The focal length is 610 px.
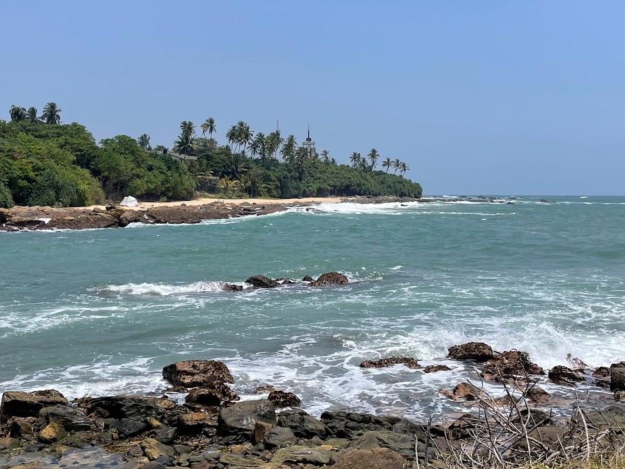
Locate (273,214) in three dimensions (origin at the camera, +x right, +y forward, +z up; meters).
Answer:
(-4.93, 78.87, 2.67)

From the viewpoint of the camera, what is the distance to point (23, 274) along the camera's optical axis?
2533 cm

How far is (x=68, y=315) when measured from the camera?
693 inches

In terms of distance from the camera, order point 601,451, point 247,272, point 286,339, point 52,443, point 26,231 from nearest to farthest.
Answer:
point 601,451
point 52,443
point 286,339
point 247,272
point 26,231

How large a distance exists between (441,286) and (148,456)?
622 inches

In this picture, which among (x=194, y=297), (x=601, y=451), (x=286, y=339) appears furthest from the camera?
(x=194, y=297)

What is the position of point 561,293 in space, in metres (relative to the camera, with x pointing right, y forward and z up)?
(8.43, 20.71, -1.99)

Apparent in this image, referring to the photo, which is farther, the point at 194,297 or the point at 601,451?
the point at 194,297

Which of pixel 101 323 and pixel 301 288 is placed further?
pixel 301 288

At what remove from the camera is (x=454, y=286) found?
22627 millimetres

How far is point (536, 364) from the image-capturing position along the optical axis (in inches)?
519

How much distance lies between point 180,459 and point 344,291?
1410 cm

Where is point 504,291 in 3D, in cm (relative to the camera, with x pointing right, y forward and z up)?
(666, 2132, -197)

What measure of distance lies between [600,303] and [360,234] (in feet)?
91.0

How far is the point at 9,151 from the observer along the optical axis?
69.4 metres

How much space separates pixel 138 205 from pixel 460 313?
214 ft

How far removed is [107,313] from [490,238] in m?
30.7

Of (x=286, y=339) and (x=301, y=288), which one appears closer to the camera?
(x=286, y=339)

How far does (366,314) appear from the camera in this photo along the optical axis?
18.0 metres

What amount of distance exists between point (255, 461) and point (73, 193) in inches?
2648

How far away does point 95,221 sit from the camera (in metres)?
55.8

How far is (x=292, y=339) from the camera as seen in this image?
15.3 meters

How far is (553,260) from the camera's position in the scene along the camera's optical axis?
30.0 m
